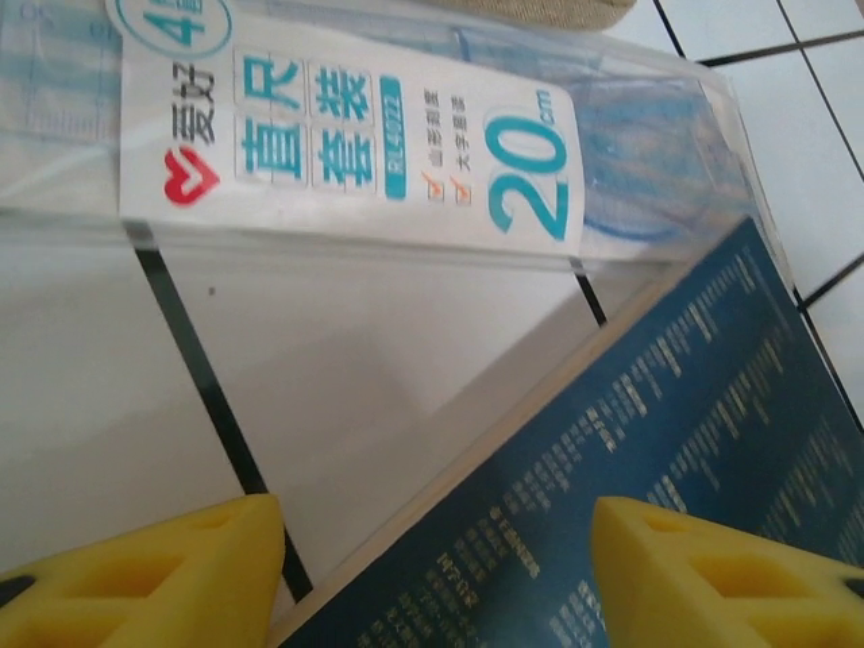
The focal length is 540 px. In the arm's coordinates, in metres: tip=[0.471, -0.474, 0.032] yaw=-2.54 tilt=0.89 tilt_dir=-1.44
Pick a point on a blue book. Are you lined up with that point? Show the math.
Blue book: pixel (699, 405)
Going straight down, the gripper lands at: (424, 520)
Error right in the image ≈ 0.078 m
Error up in the image ≈ 0.027 m
Image right, in the arm's axes = (cos(yaw), sin(yaw)) = (cos(-2.54), sin(-2.54)) = (-0.824, -0.566)
Image up, in the arm's axes = (-sin(yaw), cos(yaw)) = (0.566, -0.824)
Move = error right × image right + error up × image up = 0.078 × (-0.824, -0.566) + 0.027 × (0.566, -0.824) = (-0.049, -0.066) m
Goal = tip + move = (0.471, -0.474) + (-0.049, -0.066) = (0.422, -0.540) m
Distance to move = √((-0.049)² + (-0.066)²) = 0.082 m
Lined up (within 0.02 m)? 0.082 ≥ 0.02, so no
